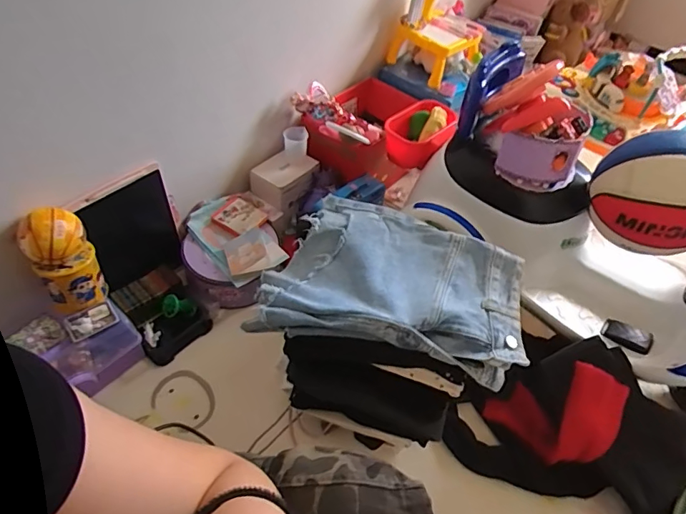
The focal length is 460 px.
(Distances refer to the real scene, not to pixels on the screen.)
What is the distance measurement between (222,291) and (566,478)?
2.330 ft

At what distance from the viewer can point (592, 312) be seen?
2.980 ft

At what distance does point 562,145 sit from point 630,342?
0.388 metres

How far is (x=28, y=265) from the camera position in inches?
29.58

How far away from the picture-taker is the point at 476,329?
602 millimetres

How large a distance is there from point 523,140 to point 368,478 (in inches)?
24.14

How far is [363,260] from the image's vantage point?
65.6 cm

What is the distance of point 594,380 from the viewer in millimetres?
787

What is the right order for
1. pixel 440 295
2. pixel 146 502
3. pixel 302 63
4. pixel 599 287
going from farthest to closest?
pixel 302 63, pixel 599 287, pixel 440 295, pixel 146 502

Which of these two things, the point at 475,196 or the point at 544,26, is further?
the point at 544,26

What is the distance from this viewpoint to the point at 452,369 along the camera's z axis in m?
0.635

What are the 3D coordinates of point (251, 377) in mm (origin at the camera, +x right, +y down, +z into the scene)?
(-174, 230, 875)

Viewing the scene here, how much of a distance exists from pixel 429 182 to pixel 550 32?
90.7 centimetres

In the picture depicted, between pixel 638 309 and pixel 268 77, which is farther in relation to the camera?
pixel 268 77

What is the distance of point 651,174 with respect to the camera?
2.256 ft

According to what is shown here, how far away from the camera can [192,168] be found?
0.941m

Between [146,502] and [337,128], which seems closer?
[146,502]

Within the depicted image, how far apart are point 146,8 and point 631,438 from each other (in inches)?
38.53

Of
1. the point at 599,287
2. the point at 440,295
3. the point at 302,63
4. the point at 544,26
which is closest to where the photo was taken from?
the point at 440,295

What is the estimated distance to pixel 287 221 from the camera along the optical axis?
111.2cm

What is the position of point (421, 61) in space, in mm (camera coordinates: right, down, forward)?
(215, -534, 1259)

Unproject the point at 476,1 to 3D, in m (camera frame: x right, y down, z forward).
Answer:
(0.436, -0.838, 1.512)

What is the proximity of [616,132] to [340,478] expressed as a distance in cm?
99.9
